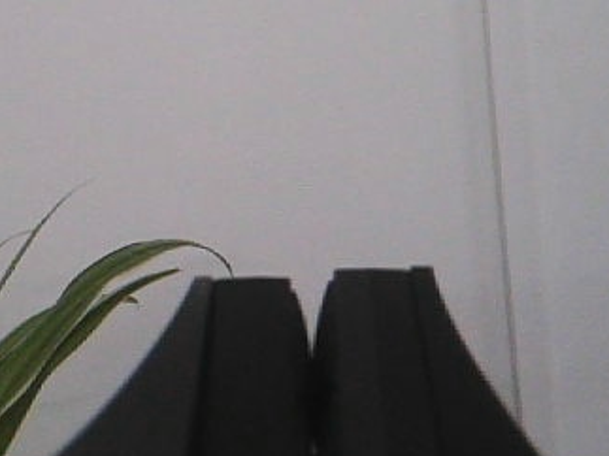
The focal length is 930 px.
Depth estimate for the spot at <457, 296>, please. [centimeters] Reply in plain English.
72.9 cm from the camera.

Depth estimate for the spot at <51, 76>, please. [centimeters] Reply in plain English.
66.3 cm from the camera.

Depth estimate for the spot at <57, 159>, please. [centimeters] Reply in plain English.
68.1 cm from the camera.

